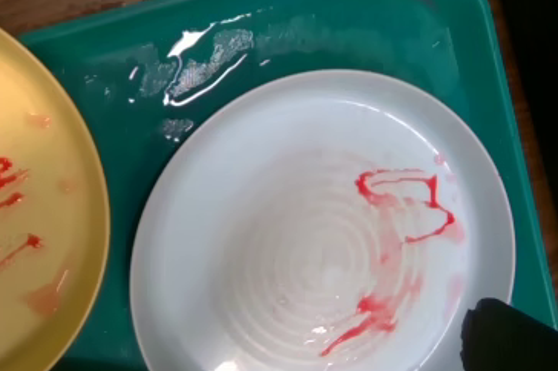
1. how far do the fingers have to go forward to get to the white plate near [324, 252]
125 millimetres.
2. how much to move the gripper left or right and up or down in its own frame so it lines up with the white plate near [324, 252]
48 millimetres to the right, 82 millimetres down.
